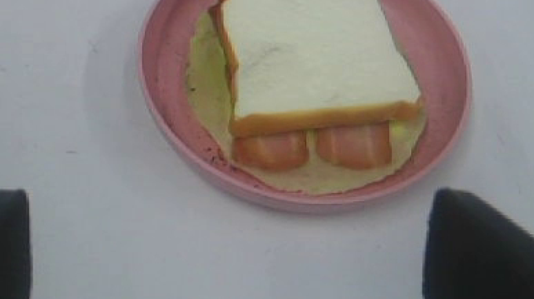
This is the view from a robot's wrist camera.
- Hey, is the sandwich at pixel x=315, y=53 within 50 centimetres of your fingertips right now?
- yes
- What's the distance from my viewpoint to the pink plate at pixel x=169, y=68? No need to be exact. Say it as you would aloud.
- forty-four centimetres
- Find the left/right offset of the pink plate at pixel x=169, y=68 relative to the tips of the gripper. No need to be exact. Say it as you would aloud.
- three centimetres to the left
